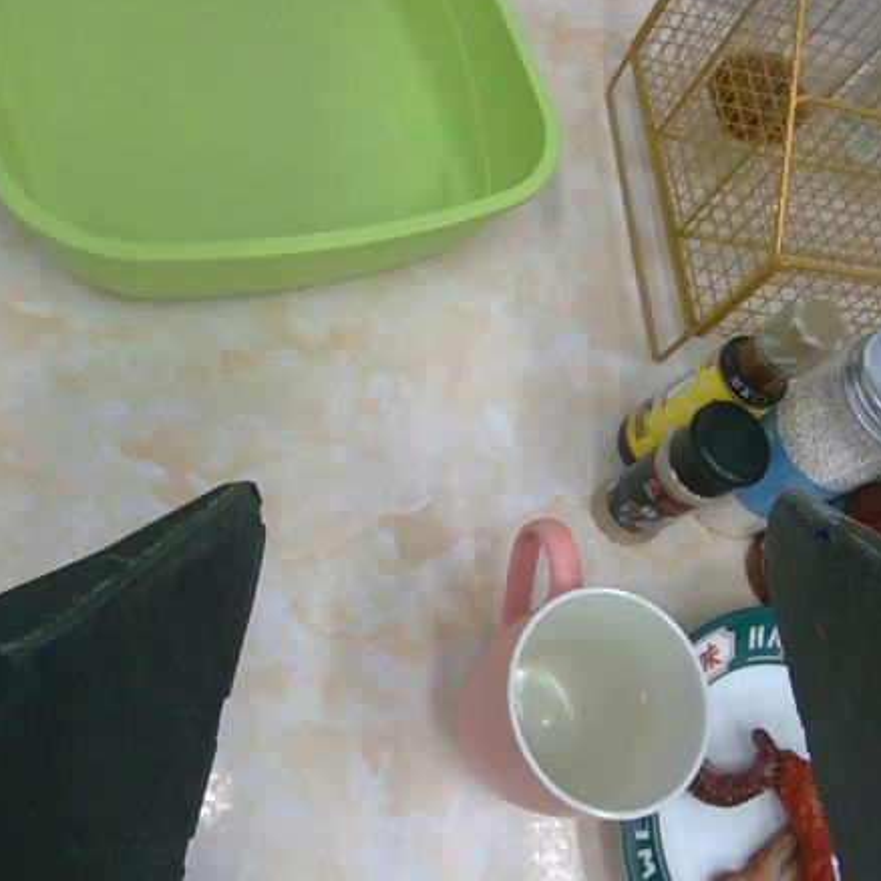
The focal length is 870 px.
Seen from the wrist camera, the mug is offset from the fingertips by 3.4 centimetres right.
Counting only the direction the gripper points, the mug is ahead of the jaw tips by 5.5 centimetres.
